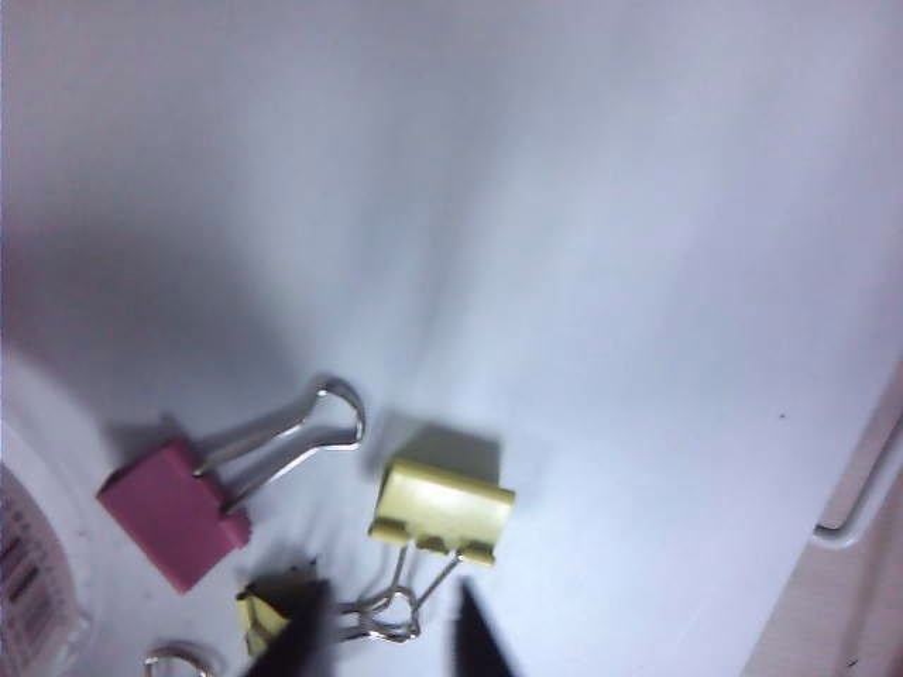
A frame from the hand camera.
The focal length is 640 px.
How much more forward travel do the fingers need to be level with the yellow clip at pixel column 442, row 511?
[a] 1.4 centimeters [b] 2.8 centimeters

[b]

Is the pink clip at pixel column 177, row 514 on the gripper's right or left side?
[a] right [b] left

[b]

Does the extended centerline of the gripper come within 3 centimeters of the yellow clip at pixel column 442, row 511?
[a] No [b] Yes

[b]

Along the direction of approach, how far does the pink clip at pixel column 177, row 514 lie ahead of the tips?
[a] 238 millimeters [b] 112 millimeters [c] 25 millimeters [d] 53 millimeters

[c]

